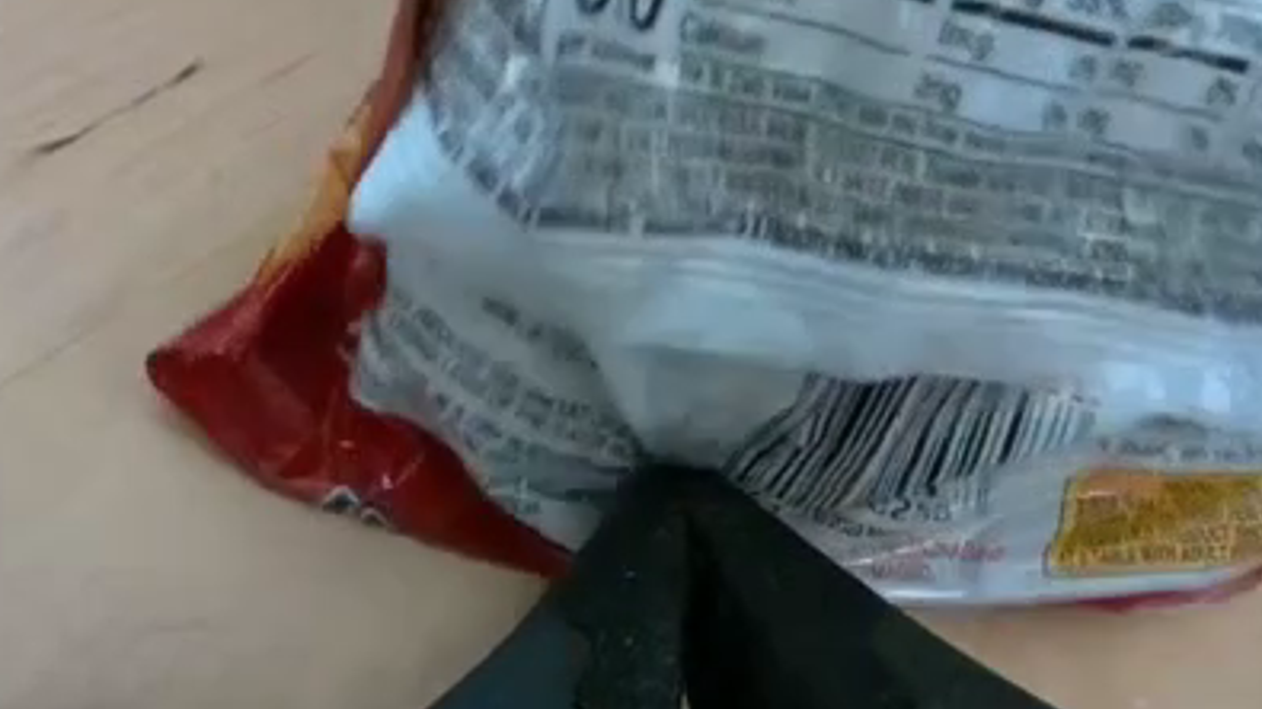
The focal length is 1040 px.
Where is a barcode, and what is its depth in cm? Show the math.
Position in the image: (873, 448)
Opposite edges: (746, 447), (1065, 447)
Apparent size = 1065 − 746 = 319 px
Real size ≈ 3.2 cm
Distance from the camera = focal length × real size ÷ apparent size = 1040 × 3.2 ÷ 319 = 10.4 cm
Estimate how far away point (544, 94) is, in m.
0.085
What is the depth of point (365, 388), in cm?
10.6
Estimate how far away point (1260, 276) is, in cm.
9.7
